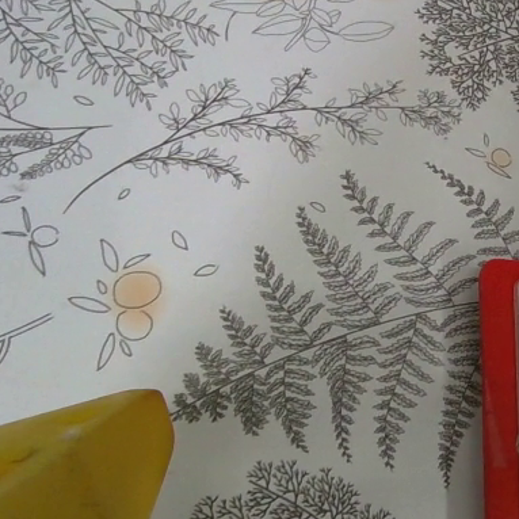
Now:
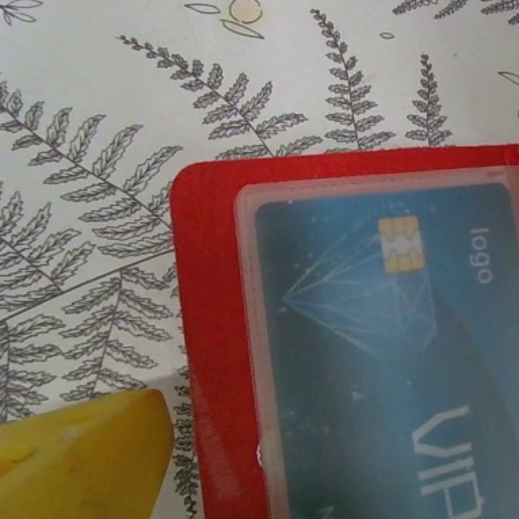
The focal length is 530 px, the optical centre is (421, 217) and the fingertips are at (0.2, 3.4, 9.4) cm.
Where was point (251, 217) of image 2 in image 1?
out of view
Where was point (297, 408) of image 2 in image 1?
out of view
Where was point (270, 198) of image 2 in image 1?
out of view
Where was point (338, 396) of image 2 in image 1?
out of view
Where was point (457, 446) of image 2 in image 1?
out of view
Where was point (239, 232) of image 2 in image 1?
[516, 305]
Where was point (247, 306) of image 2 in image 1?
[518, 352]
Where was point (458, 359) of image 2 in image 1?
out of view
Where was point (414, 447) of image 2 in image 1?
out of view
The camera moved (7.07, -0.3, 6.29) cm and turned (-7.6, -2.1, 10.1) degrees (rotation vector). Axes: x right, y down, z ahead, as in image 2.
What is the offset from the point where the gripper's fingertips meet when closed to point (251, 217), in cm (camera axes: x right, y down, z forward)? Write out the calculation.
Match in image 1: out of view, so can't triangulate
Depth ≈ 10.1 cm
Right of the camera = (x - centre x) * depth / focal length = (251 - 421) * 10.1 / 530 = -3.2 cm
Down from the camera = (y - centre y) * depth / focal length = (217 - 217) * 10.1 / 530 = 0.0 cm
From the fingertips = (right, down, depth) - fingertips = (-3.2, 0.0, 10.1) - (0.2, 3.4, 9.4) = (-3.4, -3.4, 0.7) cm
Would the fingertips close on that exact spot? no
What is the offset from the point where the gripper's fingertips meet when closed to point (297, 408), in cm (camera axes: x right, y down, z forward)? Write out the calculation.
Match in image 1: out of view, so can't triangulate
Depth ≈ 9.5 cm
Right of the camera = (x - centre x) * depth / focal length = (297 - 421) * 9.5 / 530 = -2.2 cm
Down from the camera = (y - centre y) * depth / focal length = (408 - 217) * 9.5 / 530 = 3.4 cm
From the fingertips = (right, down, depth) - fingertips = (-2.2, 3.4, 9.5) - (0.2, 3.4, 9.4) = (-2.4, 0.0, 0.1) cm
Would the fingertips close on that exact spot? maybe
